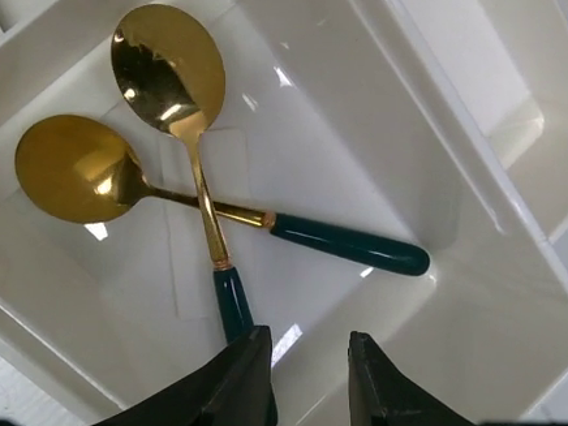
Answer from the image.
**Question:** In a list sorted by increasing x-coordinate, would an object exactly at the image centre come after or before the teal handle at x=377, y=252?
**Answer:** before

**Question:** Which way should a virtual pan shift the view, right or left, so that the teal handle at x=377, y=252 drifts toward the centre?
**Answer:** right

